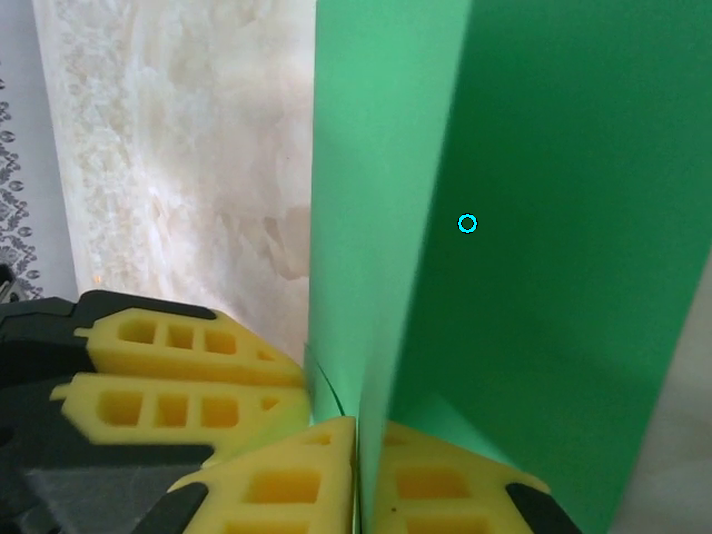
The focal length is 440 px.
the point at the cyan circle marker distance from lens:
9 centimetres.
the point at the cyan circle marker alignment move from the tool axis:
Right: 2 centimetres; up: 4 centimetres.
